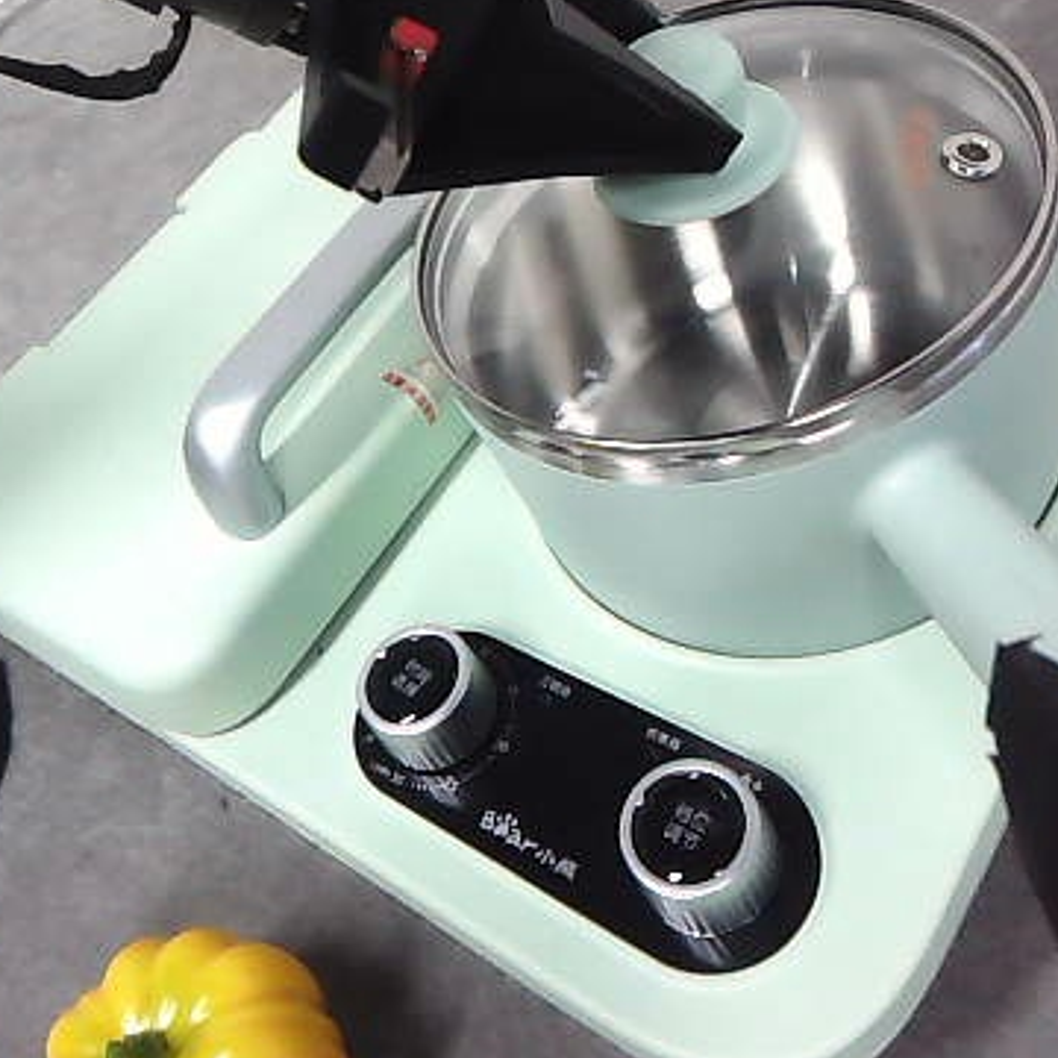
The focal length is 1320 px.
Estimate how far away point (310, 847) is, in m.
0.414
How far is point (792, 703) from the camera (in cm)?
32.8
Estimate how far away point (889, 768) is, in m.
0.309
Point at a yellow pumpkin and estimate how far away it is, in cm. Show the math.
Location: (195, 1009)
Edge pixels: (74, 1006), (324, 1006)
Apparent size = 324 - 74 = 250 px
Actual size ~ 6.6 cm
Depth = focal length * actual size / apparent size = 1320 * 6.6 / 250 = 34.8 cm
